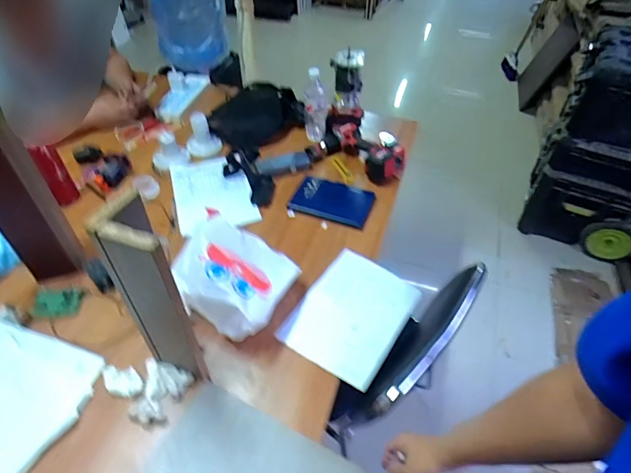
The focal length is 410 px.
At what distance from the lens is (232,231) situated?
0.886 metres

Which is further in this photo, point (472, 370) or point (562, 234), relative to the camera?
point (562, 234)

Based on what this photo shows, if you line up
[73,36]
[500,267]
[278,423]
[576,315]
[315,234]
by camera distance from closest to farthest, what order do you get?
[278,423] → [315,234] → [73,36] → [576,315] → [500,267]

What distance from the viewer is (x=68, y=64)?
4.863 ft

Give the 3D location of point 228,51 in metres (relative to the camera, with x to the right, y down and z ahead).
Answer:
(-0.331, -0.710, 1.574)

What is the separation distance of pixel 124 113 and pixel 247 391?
1190 millimetres

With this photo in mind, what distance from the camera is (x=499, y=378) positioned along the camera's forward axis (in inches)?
60.85

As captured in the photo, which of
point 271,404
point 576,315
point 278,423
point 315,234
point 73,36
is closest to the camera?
point 278,423

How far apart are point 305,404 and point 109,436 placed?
350 mm

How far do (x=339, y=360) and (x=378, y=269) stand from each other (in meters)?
0.234

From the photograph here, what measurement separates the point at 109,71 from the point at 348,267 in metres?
1.164

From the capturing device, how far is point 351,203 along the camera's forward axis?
109.1cm

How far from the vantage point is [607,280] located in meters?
1.835

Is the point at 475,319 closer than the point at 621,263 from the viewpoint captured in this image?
Yes

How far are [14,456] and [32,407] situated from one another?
0.077 meters

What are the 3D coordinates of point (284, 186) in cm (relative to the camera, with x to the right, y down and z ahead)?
(-8.4, -13.6, 112.2)

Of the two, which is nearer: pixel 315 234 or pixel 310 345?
pixel 310 345

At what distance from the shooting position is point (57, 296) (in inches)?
35.06

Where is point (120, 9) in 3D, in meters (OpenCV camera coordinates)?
(-0.634, -0.737, 1.335)

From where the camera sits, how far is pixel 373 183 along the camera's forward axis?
45.04 inches

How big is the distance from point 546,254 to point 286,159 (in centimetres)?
138.4

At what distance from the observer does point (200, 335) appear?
876mm

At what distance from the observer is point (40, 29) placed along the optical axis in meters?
1.410
